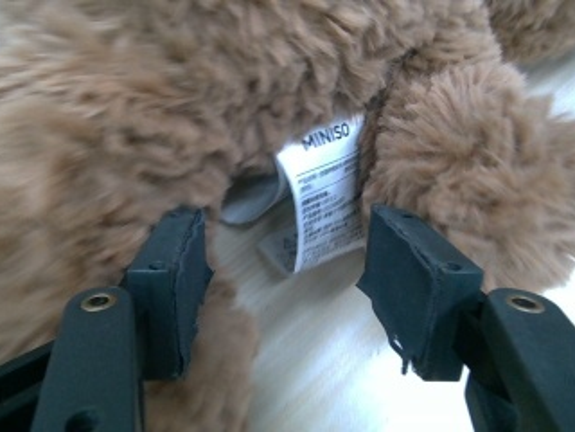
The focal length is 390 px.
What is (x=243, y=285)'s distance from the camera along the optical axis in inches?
5.46

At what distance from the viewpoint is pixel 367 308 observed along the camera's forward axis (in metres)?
0.139

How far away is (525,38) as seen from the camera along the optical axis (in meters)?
0.161

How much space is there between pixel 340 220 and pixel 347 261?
36 millimetres

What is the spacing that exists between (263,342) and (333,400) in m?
0.028

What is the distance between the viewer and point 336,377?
129 mm

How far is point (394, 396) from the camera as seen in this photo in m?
0.127

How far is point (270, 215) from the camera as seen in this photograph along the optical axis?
151mm

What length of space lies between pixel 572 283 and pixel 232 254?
12.3 cm

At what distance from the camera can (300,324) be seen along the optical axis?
135 millimetres

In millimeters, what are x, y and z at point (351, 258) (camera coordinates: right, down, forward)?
(23, 16, 147)

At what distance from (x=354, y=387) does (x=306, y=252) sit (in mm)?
47

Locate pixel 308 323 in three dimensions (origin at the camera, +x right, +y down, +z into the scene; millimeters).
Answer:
(7, 37, 135)

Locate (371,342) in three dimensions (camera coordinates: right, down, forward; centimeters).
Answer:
(2.8, 4.3, 13.4)

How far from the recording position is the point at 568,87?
0.192 metres

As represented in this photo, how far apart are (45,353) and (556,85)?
0.227 m

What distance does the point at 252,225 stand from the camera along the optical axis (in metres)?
0.149

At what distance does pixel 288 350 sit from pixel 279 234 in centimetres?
4.2
